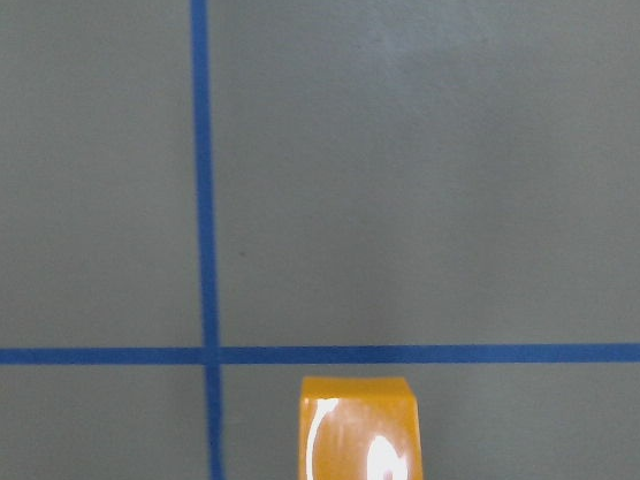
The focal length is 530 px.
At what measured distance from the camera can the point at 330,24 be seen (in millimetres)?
290

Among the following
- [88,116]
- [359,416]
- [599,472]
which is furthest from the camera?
[88,116]

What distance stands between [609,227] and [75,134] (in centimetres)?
29.5

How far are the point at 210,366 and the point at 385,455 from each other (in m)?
0.175

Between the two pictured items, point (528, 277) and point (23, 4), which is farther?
point (23, 4)

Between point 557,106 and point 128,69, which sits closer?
point 557,106

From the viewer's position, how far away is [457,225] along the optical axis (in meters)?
0.284

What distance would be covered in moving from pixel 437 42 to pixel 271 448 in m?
0.239

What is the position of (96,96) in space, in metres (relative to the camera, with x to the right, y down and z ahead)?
(-0.127, -0.082, 0.303)

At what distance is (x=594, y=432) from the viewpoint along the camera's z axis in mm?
277

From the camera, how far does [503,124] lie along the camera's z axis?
0.921 feet

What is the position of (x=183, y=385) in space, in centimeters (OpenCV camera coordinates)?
(-7.7, 8.2, 30.0)

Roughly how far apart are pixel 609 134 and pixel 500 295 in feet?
0.325

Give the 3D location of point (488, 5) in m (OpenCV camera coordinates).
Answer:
(0.088, -0.122, 0.281)

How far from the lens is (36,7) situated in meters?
0.305

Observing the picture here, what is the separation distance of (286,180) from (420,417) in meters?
0.148

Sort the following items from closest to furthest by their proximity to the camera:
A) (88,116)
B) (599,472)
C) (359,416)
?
(359,416)
(599,472)
(88,116)

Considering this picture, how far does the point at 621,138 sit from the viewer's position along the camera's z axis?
27.5cm

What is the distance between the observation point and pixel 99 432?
1.000 feet

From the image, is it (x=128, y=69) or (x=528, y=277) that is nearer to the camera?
(x=528, y=277)

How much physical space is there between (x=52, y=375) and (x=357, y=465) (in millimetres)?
236

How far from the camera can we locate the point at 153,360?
0.987 ft

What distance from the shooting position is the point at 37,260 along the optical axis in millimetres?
309
